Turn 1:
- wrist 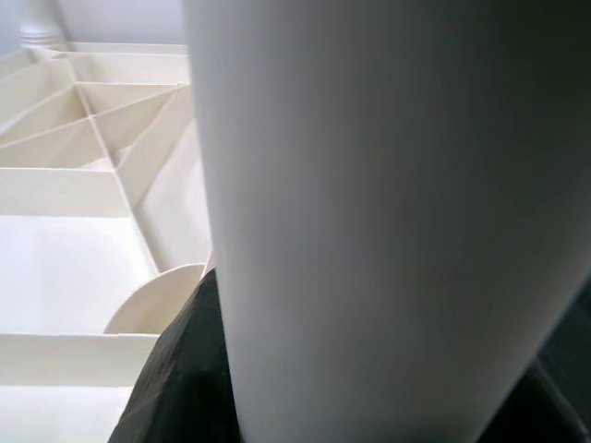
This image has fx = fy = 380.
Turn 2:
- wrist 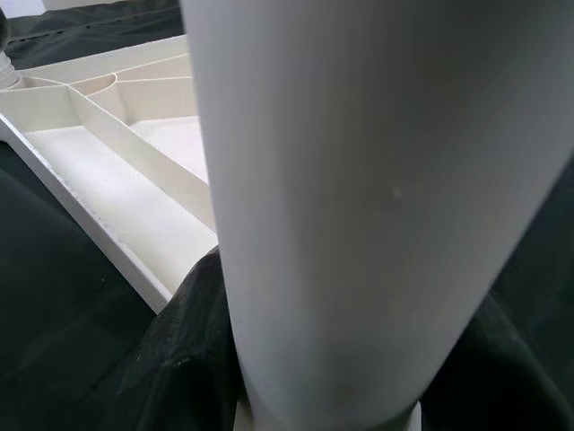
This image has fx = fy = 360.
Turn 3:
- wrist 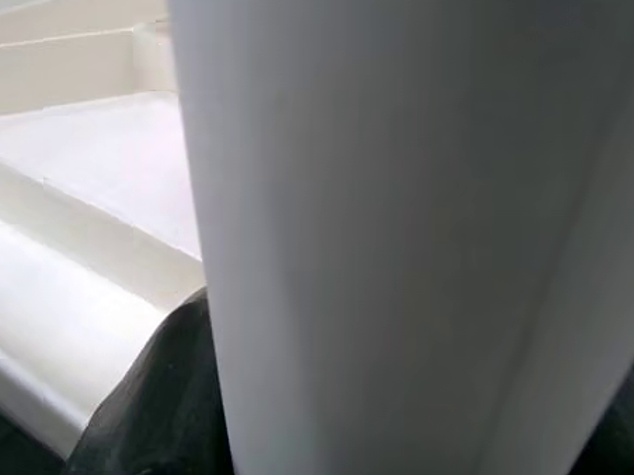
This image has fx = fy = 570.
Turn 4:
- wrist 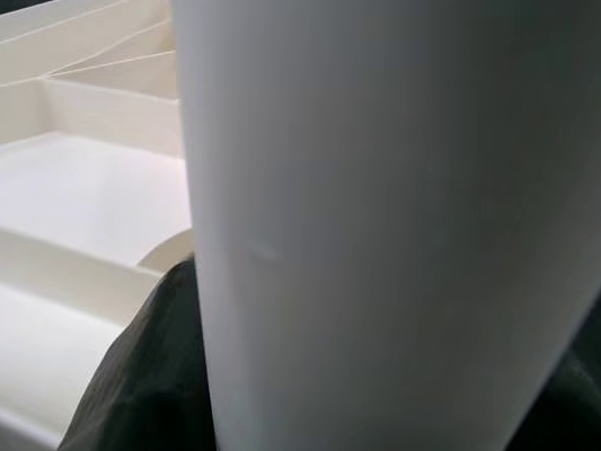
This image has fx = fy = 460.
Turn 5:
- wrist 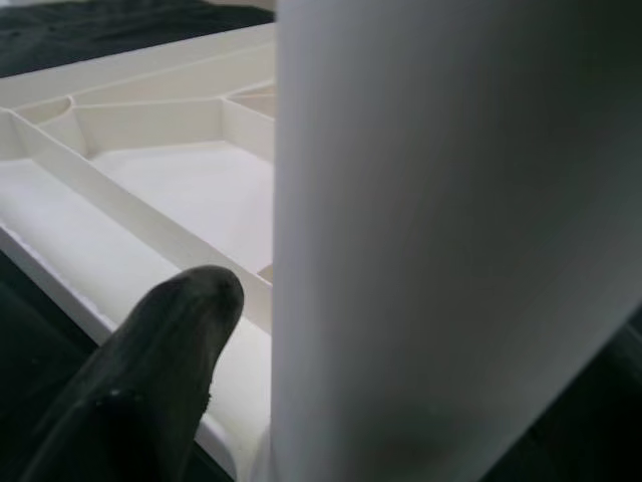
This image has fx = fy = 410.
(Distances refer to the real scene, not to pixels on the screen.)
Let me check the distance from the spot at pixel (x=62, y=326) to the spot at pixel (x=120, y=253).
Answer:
The straight-line distance between the spot at pixel (x=62, y=326) and the spot at pixel (x=120, y=253) is 35 mm.
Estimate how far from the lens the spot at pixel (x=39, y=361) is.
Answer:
The depth of the spot at pixel (x=39, y=361) is 148 mm.
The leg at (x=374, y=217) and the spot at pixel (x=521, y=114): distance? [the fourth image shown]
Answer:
Between the leg at (x=374, y=217) and the spot at pixel (x=521, y=114), the distance is 18 mm.
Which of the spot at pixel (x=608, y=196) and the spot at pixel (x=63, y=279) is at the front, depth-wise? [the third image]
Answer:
Weighing the spot at pixel (x=608, y=196) against the spot at pixel (x=63, y=279) for camera distance, the nearer is the spot at pixel (x=608, y=196).
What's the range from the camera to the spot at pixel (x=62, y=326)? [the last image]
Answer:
The camera is separated from the spot at pixel (x=62, y=326) by 157 mm.
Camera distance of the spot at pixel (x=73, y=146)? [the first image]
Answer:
The range from the camera to the spot at pixel (x=73, y=146) is 315 mm.
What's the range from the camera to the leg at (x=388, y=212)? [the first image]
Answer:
In camera coordinates, the leg at (x=388, y=212) has a depth of 45 mm.
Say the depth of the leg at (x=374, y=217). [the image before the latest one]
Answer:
Along the camera's viewing axis, the leg at (x=374, y=217) is 50 mm out.
